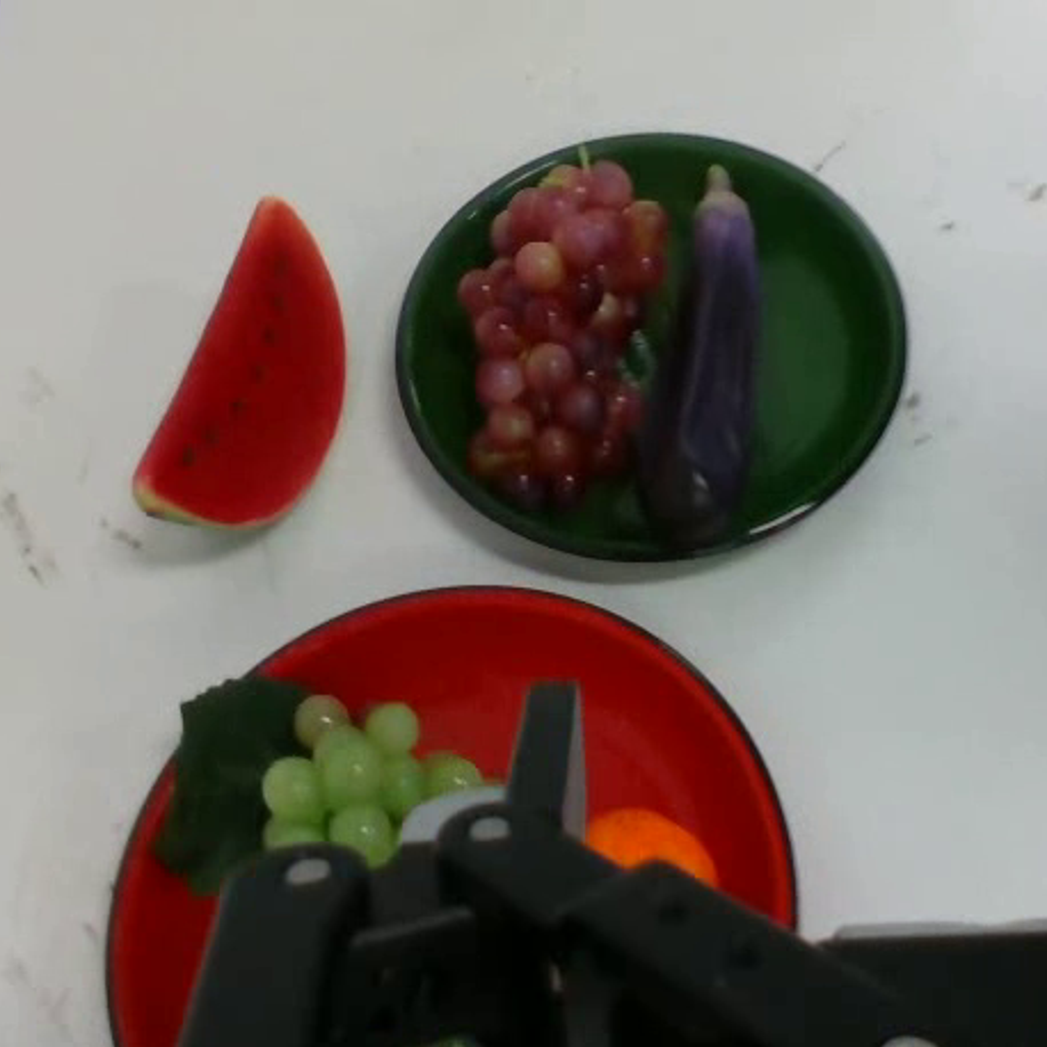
### Horizontal centring check: should the green plate @ (x=833, y=341) move left or right, with the camera held still?
left

### Which side of the image should the eggplant move toward to become horizontally centred?
left

### For grasp planning: is the width of the eggplant less than 8 centimeters? True or false?
true

